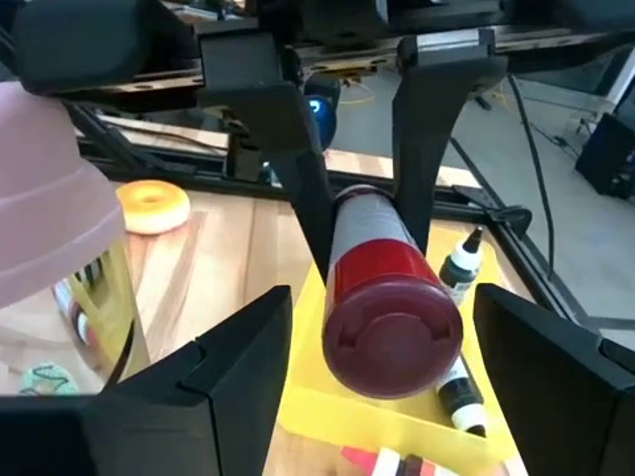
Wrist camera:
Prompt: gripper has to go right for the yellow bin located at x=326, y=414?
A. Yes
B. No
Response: B

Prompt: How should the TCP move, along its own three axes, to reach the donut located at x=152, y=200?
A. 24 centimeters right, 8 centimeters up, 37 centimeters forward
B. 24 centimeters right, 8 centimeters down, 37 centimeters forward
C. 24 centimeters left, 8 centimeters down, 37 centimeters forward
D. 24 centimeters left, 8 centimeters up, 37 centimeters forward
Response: C

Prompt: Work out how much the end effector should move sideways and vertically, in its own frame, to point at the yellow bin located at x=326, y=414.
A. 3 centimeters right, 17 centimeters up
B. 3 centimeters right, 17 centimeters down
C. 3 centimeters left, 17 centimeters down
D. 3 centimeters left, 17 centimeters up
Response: C

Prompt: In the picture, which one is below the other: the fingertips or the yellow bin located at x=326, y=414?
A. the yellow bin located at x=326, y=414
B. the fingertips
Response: A

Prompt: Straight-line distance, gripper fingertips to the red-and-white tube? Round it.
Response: 1 centimeter

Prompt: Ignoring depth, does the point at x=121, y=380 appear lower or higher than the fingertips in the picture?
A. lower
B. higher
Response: A

